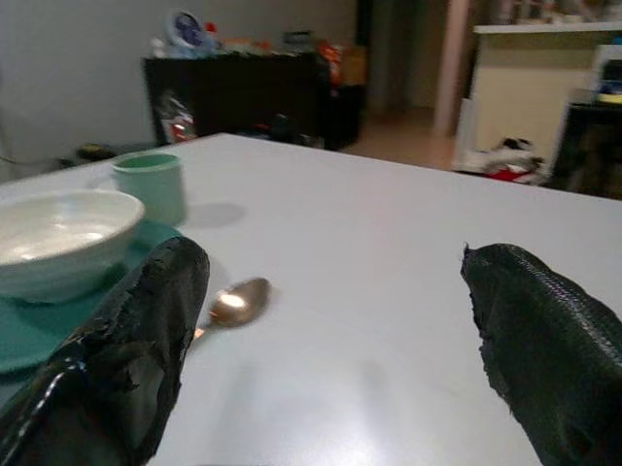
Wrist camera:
Pixel (291, 449) lies at roughly 225mm from the camera.
Pixel (66, 241) lies at roughly 365mm from the camera.
Pixel (250, 219) lies at roughly 496mm from the camera.
Pixel (516, 399) lies at roughly 80mm from the camera.
Pixel (560, 394) lies at roughly 67mm from the camera.
Pixel (78, 293) lies at roughly 313mm from the camera.
Along the camera's viewing axis, pixel (236, 212) is 518mm out.
